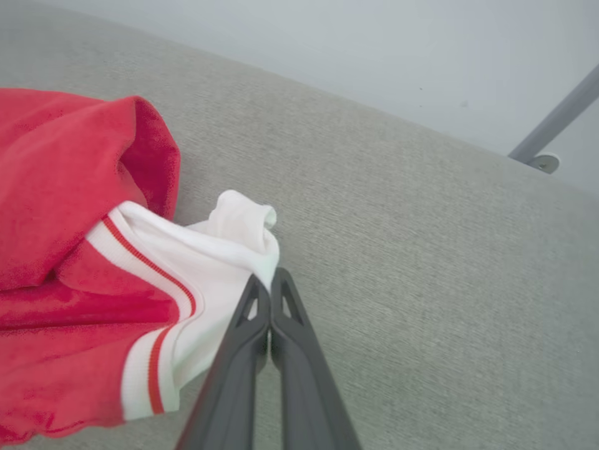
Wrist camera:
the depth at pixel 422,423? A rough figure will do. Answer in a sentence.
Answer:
The camera sees pixel 422,423 at a depth of 19 centimeters.
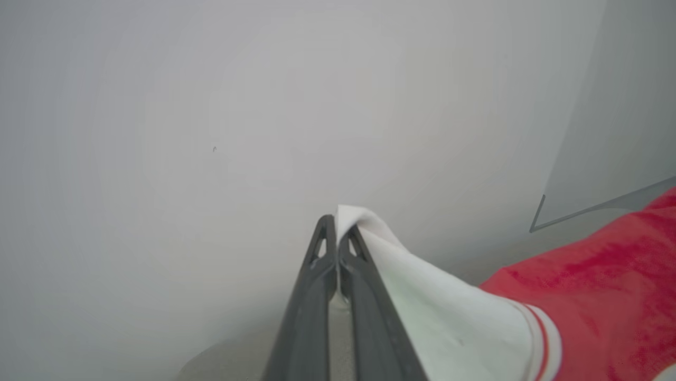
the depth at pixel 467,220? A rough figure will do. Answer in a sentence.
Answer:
The camera sees pixel 467,220 at a depth of 67 centimeters.
